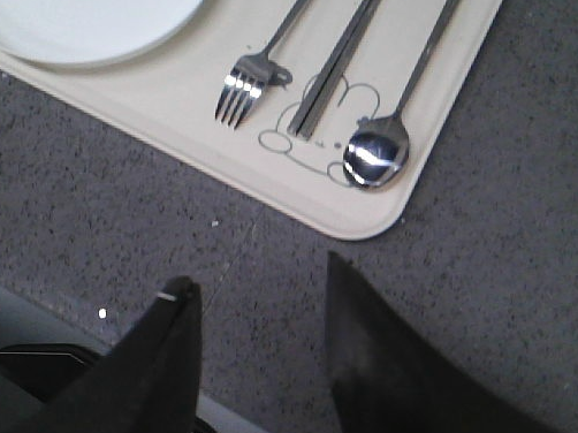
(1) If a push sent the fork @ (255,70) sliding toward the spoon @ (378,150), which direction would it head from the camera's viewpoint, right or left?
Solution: Right.
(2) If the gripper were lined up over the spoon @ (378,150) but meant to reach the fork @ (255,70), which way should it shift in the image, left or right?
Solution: Left.
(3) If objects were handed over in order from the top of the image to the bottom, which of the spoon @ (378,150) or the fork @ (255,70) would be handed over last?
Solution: The spoon.
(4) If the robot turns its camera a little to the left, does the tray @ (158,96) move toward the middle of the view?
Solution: Yes.
